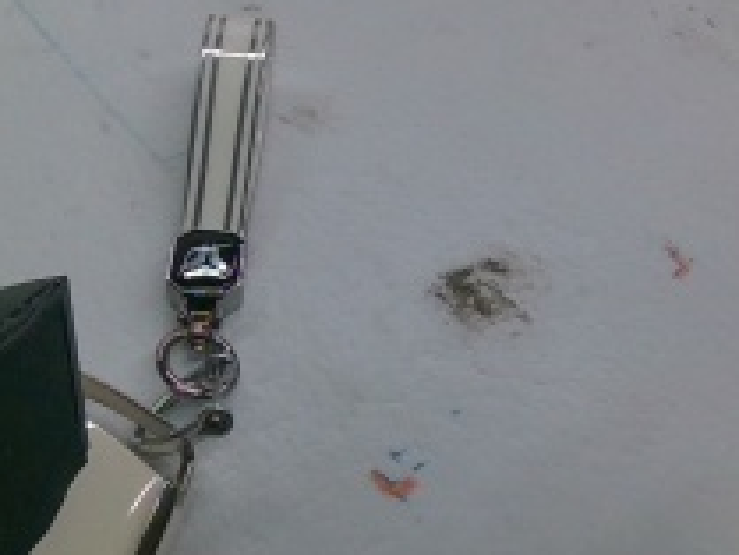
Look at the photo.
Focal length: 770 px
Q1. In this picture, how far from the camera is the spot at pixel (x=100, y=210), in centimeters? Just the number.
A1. 18.7

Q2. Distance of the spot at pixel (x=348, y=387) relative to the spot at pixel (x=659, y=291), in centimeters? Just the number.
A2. 8.4

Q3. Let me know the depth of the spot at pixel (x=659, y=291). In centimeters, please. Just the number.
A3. 19.1

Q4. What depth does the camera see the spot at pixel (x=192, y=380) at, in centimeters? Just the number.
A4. 15.6

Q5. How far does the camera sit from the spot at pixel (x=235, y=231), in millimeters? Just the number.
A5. 176

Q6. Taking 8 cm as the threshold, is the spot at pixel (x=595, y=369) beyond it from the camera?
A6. yes

